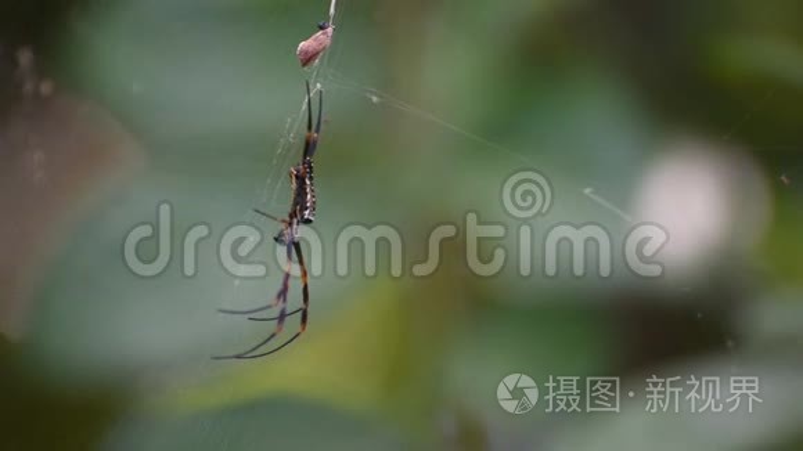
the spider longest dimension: 110 mm
